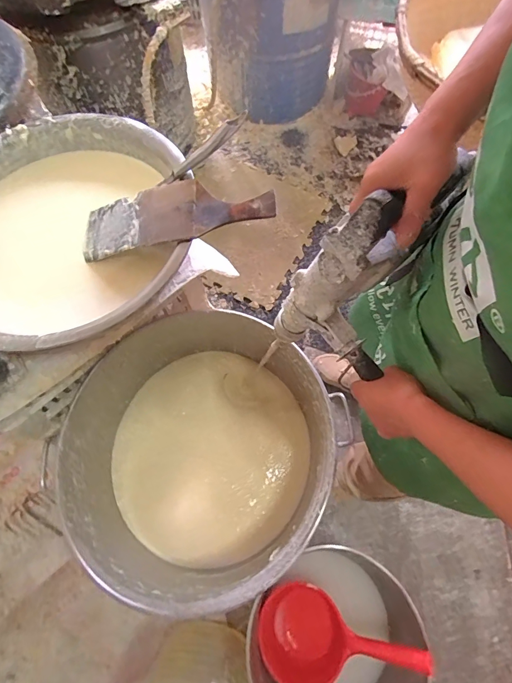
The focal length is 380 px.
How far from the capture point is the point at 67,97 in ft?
3.982

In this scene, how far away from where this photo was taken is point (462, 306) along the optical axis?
13.55 inches

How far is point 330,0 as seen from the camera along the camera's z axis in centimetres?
130.5

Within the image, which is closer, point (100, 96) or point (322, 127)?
point (100, 96)

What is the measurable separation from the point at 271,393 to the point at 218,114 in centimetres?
139.5

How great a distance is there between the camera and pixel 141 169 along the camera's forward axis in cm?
72.3

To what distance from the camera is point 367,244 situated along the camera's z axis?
385 millimetres

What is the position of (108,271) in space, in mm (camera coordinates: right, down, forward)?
(-255, -126, 647)

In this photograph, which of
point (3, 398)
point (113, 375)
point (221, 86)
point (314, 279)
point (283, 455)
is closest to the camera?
point (314, 279)

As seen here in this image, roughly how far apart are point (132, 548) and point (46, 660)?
20.55 inches

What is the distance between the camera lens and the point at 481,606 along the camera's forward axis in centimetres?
113.2

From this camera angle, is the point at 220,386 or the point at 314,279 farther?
the point at 220,386

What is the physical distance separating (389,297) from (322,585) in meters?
0.660

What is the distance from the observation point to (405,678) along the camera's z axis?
34.40 inches

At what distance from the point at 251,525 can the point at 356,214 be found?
793 millimetres

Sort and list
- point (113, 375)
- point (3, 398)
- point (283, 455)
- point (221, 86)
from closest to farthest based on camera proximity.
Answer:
point (3, 398), point (113, 375), point (283, 455), point (221, 86)

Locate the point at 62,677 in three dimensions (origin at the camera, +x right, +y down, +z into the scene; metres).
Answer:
(-0.510, 0.873, 1.116)

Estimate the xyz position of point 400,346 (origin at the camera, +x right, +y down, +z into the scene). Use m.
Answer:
(0.199, 0.003, 0.523)

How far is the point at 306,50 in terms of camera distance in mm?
1429

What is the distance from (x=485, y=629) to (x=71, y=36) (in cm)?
203.1

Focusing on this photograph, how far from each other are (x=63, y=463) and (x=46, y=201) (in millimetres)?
501

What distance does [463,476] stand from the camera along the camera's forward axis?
371 millimetres

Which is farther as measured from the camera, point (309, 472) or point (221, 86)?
point (221, 86)
